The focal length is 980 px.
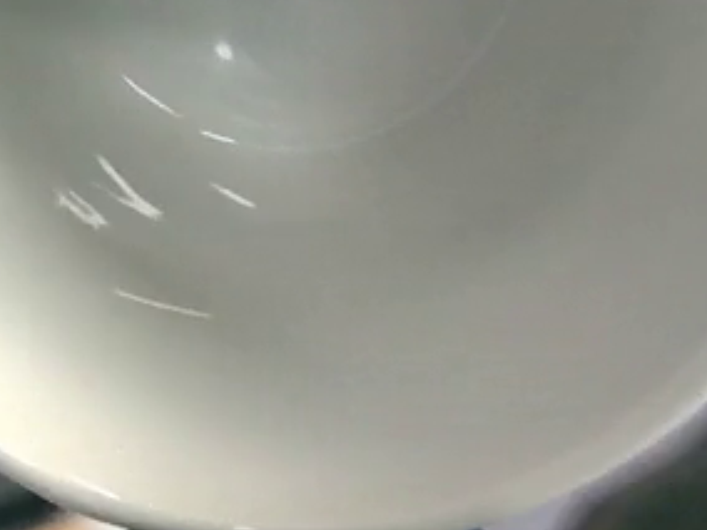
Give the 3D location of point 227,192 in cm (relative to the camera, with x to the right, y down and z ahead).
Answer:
(-1.9, -1.1, 14.6)

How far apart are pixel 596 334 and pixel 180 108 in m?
0.073

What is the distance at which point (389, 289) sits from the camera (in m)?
0.130

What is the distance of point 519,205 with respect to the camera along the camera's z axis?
0.130 metres

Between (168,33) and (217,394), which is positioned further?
(168,33)

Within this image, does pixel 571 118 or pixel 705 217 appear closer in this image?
pixel 705 217

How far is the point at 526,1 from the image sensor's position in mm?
142

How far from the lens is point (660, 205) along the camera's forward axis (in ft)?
0.382

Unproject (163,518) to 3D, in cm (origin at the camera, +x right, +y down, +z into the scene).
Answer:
(-1.9, 2.6, 9.7)

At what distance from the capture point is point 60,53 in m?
0.141

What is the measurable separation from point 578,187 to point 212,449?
0.057m

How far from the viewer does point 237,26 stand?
15.0 cm

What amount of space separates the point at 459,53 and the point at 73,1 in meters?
0.057

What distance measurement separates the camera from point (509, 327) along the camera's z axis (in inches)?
4.63

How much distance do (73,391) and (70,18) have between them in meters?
0.060

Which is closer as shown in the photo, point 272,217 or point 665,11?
point 665,11

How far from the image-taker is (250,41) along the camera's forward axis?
0.495 ft

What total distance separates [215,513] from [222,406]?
0.019m

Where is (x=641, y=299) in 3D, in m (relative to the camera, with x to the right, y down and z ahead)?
(0.032, 0.004, 0.111)

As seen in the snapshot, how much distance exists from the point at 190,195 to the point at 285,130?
0.061 ft

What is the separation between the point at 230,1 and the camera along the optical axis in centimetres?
14.9
